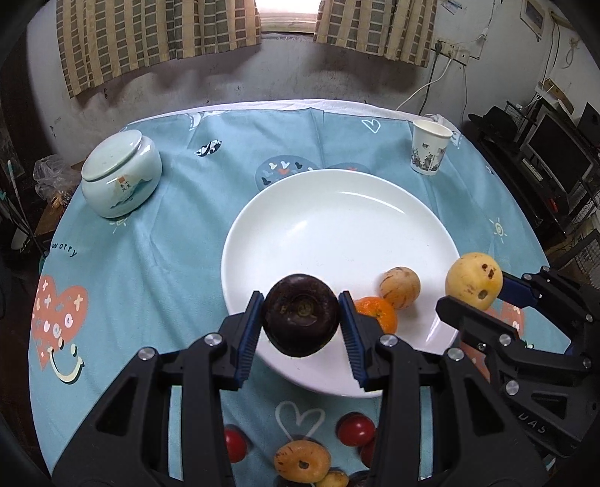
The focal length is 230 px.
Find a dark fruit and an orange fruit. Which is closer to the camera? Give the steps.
Dark fruit: pixel (300, 310), depth: about 10.9 cm
Orange fruit: pixel (375, 306), depth: about 17.4 cm
Depths: 10.9 < 17.4
Closer to the camera: dark fruit
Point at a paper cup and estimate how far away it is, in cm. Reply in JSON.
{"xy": [430, 136], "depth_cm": 29.1}
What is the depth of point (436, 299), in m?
0.214
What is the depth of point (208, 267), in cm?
22.9
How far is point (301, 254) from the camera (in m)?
0.244
